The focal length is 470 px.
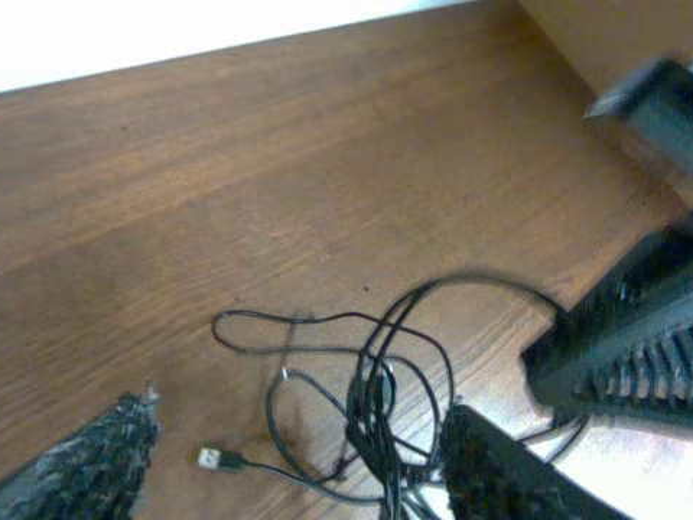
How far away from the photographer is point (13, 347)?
292mm

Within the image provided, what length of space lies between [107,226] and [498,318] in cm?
39.1

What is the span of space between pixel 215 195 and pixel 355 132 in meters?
0.192

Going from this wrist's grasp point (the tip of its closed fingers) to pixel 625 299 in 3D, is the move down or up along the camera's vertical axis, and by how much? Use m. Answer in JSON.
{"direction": "up", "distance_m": 0.020}

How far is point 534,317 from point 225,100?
40.4 centimetres

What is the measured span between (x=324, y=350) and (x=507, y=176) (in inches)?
14.42

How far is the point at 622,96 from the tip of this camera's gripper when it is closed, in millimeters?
153

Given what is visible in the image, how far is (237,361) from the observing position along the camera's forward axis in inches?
14.18

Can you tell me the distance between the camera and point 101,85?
404 mm

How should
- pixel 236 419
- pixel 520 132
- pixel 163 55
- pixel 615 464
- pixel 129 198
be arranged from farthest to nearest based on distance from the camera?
pixel 520 132, pixel 615 464, pixel 163 55, pixel 129 198, pixel 236 419

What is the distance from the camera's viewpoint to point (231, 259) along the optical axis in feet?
1.290

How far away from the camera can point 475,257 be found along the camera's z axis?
0.532m

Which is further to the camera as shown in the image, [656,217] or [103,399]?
[656,217]

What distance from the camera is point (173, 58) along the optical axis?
0.454 metres

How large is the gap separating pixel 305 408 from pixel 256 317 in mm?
83

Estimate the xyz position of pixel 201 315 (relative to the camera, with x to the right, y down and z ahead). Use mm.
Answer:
(-115, 44, 362)

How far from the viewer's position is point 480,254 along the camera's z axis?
538mm

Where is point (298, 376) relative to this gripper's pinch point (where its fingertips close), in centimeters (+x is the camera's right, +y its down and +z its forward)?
(-3.0, 6.0, 28.4)

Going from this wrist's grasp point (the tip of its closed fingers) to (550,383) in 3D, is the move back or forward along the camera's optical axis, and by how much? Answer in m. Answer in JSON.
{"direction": "forward", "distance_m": 0.088}

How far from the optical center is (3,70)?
34.6 cm

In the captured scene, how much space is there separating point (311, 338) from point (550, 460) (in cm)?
26.6

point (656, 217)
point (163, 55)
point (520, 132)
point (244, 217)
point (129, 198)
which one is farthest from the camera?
point (656, 217)

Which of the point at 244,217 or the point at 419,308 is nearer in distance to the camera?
the point at 244,217

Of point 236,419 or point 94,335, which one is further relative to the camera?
point 236,419

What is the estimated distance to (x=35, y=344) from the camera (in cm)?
29.9

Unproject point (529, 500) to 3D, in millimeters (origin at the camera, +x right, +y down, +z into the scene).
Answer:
(25, 33, 66)

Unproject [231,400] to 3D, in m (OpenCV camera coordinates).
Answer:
(-0.087, 0.106, 0.346)
